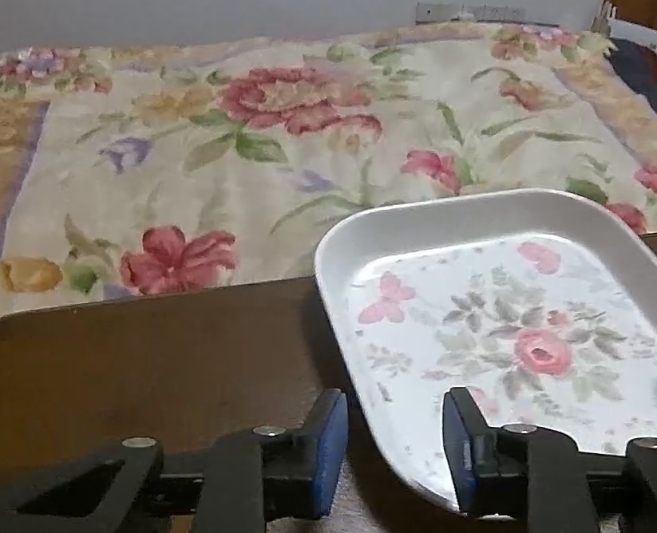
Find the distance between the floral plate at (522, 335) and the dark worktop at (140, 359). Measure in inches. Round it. 6
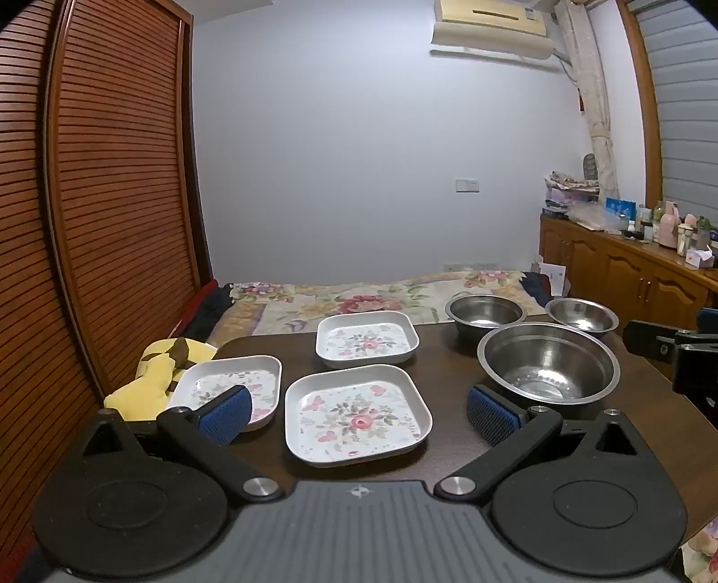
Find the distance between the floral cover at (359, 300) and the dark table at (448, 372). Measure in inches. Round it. 40
